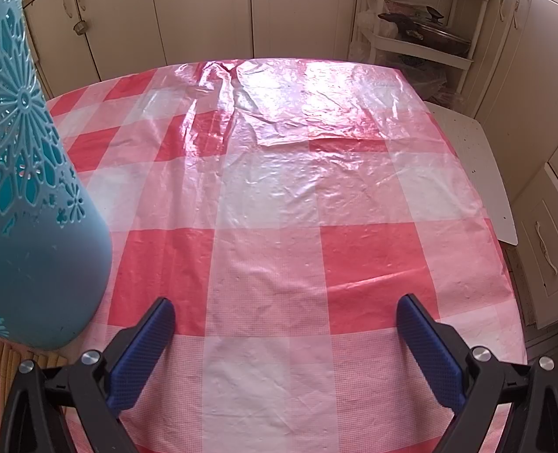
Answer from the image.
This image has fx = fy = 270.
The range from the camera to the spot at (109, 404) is 5.2 cm.
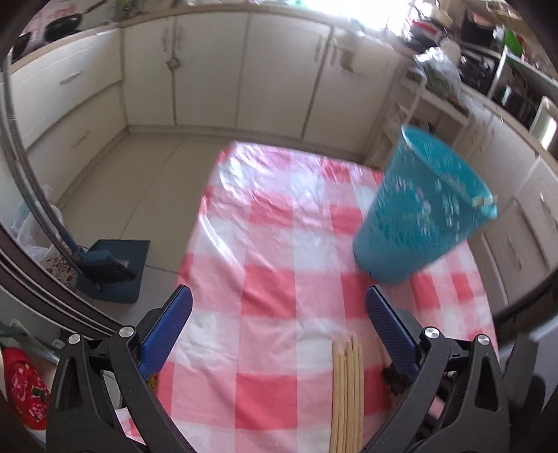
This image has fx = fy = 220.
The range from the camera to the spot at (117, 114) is 85.8 cm.
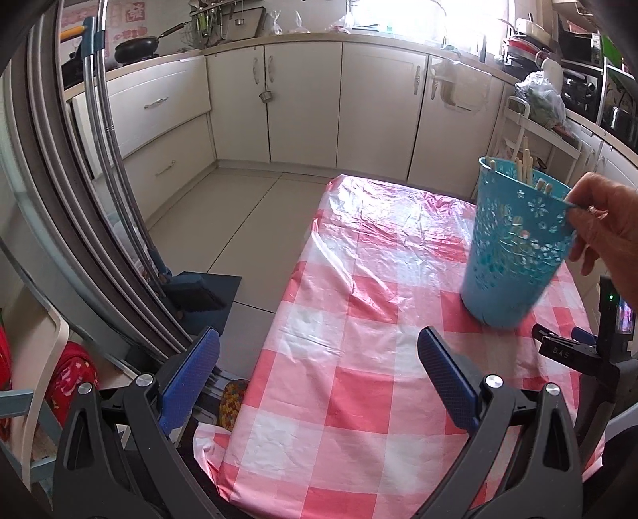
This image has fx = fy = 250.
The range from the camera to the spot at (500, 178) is 16.3 cm.
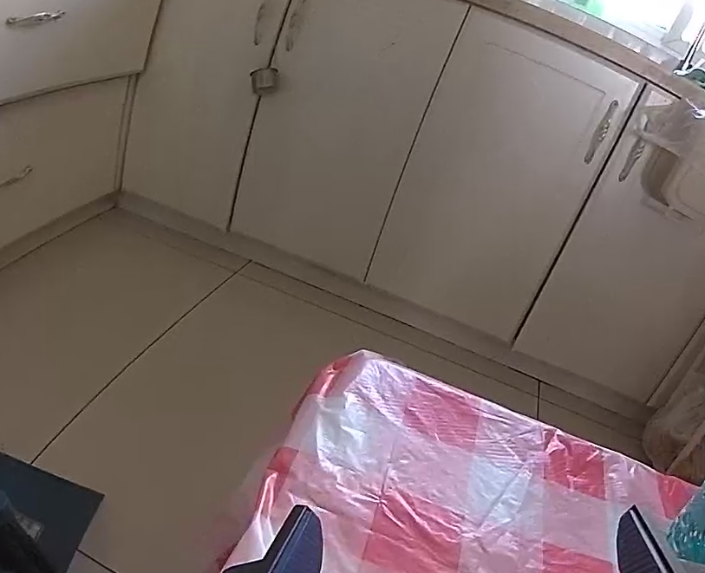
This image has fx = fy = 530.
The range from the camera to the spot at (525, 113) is 97.2 cm.
